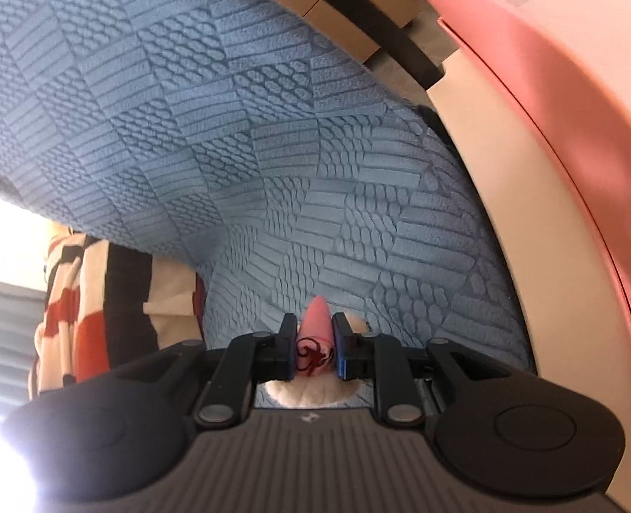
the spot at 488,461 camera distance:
0.041 m
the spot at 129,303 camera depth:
0.378 m
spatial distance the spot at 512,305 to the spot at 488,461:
0.140 m
